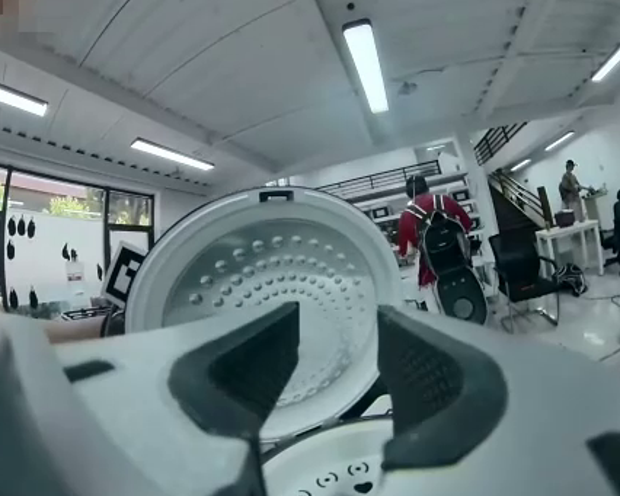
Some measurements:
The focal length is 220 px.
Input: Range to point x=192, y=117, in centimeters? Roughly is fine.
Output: ~221 centimeters
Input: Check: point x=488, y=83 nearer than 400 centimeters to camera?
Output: Yes
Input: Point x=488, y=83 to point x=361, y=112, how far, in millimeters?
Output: ~1814 millimeters
